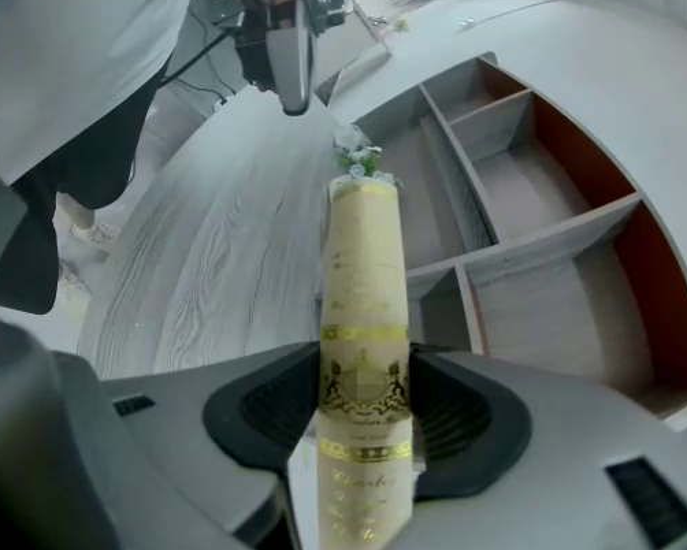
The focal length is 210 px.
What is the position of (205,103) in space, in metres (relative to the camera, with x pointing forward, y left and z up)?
(0.688, 0.686, 0.781)

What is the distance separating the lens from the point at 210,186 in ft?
0.912

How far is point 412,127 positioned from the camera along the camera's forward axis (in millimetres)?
595

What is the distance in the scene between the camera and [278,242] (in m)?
0.373

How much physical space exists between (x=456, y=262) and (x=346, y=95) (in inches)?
68.30

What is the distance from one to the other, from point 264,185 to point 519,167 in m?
0.557

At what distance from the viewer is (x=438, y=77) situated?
42.8 cm

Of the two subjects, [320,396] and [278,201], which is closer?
[320,396]

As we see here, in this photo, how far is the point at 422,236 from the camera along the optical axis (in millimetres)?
453

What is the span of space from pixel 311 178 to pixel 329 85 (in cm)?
225.4

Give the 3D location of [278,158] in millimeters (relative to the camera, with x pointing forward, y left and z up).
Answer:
(407, 150, 255)

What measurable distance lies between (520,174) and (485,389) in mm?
502

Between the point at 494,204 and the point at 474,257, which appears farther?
the point at 494,204

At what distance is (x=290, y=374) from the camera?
0.086 m

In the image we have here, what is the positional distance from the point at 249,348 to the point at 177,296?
12.2 cm

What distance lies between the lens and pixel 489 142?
349 mm

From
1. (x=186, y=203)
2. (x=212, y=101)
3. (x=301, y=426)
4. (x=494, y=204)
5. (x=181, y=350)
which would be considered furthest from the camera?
(x=212, y=101)

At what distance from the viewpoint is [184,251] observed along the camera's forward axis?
0.240 meters

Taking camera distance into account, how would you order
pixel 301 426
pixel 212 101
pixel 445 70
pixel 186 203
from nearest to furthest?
pixel 301 426 < pixel 186 203 < pixel 445 70 < pixel 212 101

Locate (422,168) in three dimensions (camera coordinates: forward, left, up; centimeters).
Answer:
(51.2, -22.4, 30.0)

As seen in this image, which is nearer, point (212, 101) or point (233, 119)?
point (233, 119)

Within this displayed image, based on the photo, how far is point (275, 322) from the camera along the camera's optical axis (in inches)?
13.20

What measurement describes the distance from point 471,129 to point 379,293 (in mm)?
468
